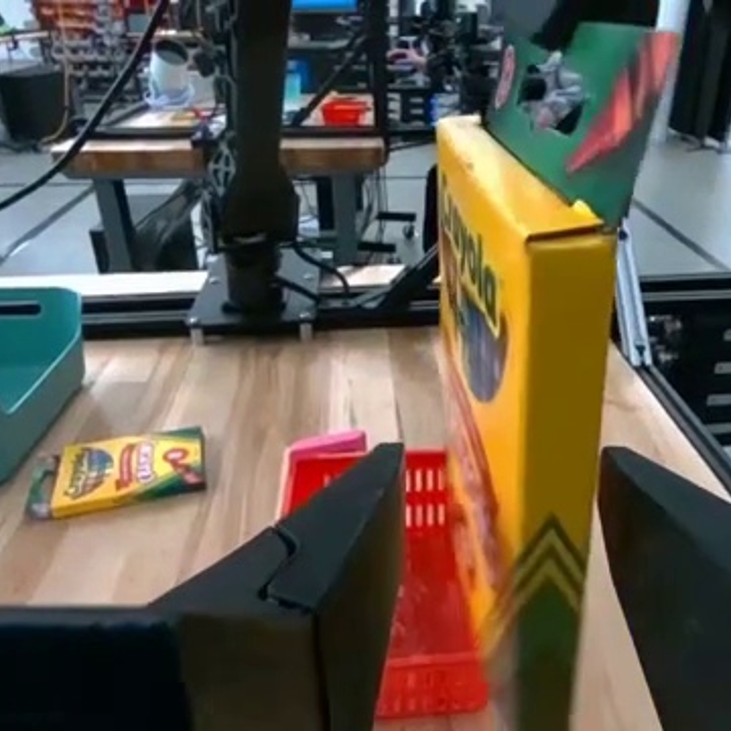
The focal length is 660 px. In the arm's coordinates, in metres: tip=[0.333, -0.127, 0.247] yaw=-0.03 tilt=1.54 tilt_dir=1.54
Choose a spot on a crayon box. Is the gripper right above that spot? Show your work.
Crayon box: at (530, 366)
Where the gripper would land: (504, 484)
Gap right in the image ≈ -0.001 m
Gap up in the image ≈ -0.022 m, after correcting for the viewing angle (in raw pixels, the point is above the landing spot)
Image right, in the arm's axes = (cos(yaw), sin(yaw)) = (cos(-0.03), sin(-0.03)) = (1.000, -0.030)
Image up, in the arm's axes = (-sin(yaw), cos(yaw)) = (0.030, 1.000)
Move = gap right × image right + gap up × image up = -0.001 × (1.000, -0.030) + (-0.022) × (0.030, 1.000) = (-0.002, -0.022) m
Target = tip + move = (0.333, -0.127) + (-0.002, -0.022) = (0.331, -0.149) m
Length of the move = √((-0.002)² + (-0.022)²) = 0.022 m
Lined up (within 0.02 m)? 0.022 ≥ 0.02, so no
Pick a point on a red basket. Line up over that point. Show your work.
Red basket: at (429, 589)
Where the gripper would land: (504, 484)
Gap right in the image ≈ -0.008 m
Gap up in the image ≈ 0.236 m, after correcting for the viewing angle (in raw pixels, the point is below the landing spot)
Image right, in the arm's axes = (cos(yaw), sin(yaw)) = (cos(-0.03), sin(-0.03)) = (1.000, -0.030)
Image up, in the arm's axes = (-sin(yaw), cos(yaw)) = (0.030, 1.000)
Move = gap right × image right + gap up × image up = -0.008 × (1.000, -0.030) + 0.236 × (0.030, 1.000) = (-0.001, 0.236) m
Target = tip + move = (0.333, -0.127) + (-0.001, 0.236) = (0.332, 0.109) m
Length of the move = √((-0.001)² + 0.236²) = 0.236 m
Lined up before moving (within 0.02 m)? 0.236 ≥ 0.02, so no
